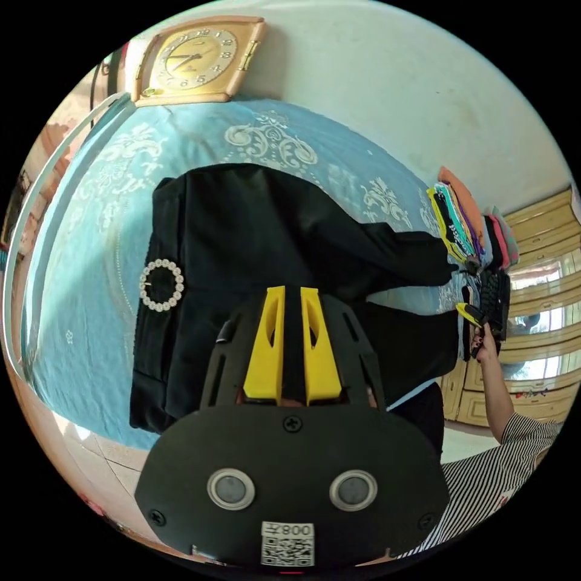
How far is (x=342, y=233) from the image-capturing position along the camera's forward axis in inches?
15.72

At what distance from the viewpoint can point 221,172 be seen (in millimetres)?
287

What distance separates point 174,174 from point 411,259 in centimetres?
76.9

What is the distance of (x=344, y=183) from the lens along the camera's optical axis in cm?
46.9

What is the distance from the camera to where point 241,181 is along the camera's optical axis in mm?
307

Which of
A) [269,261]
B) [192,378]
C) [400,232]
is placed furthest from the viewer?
[400,232]

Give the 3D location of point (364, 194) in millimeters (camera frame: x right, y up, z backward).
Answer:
(243, 349, -496)

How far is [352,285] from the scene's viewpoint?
15.78 inches

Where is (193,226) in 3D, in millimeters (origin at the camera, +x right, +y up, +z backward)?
(-184, 128, -268)

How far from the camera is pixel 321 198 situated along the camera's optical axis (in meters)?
0.39

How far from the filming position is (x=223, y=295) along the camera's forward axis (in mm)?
288

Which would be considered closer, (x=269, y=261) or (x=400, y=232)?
(x=269, y=261)

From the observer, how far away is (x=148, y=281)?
237 millimetres

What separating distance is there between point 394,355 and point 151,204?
720 millimetres

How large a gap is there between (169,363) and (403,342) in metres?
0.60

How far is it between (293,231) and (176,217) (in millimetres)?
243

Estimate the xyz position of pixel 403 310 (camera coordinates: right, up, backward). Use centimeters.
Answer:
(35.9, -4.4, -48.5)

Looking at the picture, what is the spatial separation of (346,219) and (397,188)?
20.37 inches

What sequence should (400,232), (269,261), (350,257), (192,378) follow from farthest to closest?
(400,232) → (350,257) → (269,261) → (192,378)

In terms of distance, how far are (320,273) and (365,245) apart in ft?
0.51

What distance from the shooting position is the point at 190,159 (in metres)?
0.29

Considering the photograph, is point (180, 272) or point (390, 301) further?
point (390, 301)

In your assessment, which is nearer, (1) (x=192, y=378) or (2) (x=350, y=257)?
(1) (x=192, y=378)
